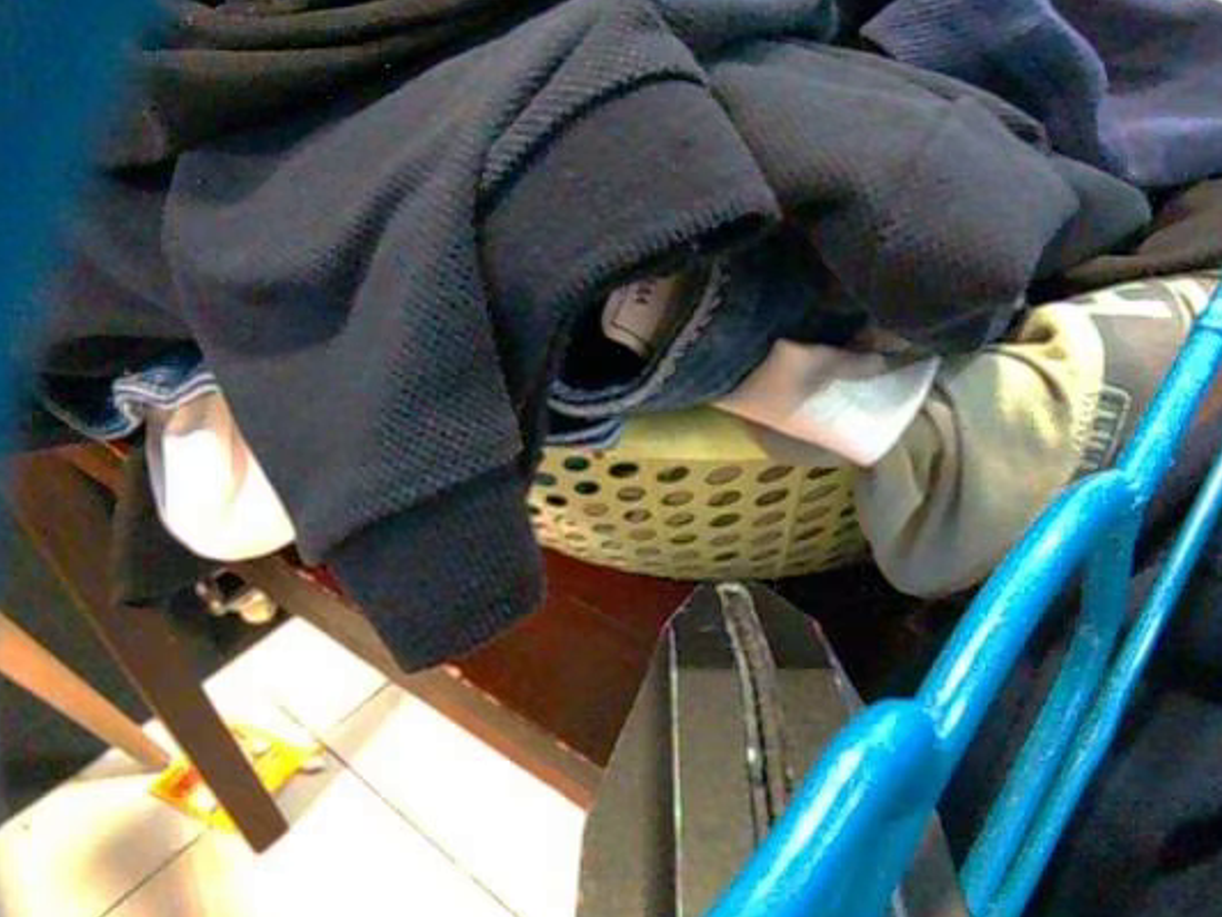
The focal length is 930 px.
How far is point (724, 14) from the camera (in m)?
0.135
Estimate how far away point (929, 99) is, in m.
0.130
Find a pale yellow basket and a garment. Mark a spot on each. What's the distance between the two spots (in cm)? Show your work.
Pale yellow basket: pixel (690, 497), depth ≈ 21.9 cm
Garment: pixel (1027, 412), depth ≈ 17.9 cm
Difference across the image ≈ 6.6 cm
Depth difference = 21.9 - 17.9 = 4.0 cm
Total distance = sqrt(difference across the image^2 + depth difference^2) = sqrt(6.6^2 + 4.0^2) = 7.7 cm
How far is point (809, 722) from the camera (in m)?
0.078
